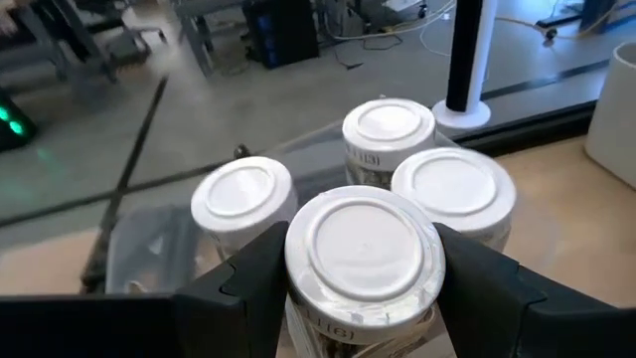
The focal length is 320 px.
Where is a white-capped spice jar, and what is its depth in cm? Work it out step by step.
Location: (455, 183)
Edges: (402, 163), (512, 212)
Size in the image = sqrt((512 - 402)^2 + (212 - 163)^2) = 120 px
True size: about 4.6 cm
Depth = focal length * true size / size in the image = 320 * 4.6 / 120 = 12.3 cm
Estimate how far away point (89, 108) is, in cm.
265.6
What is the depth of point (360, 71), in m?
2.204
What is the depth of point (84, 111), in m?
2.624
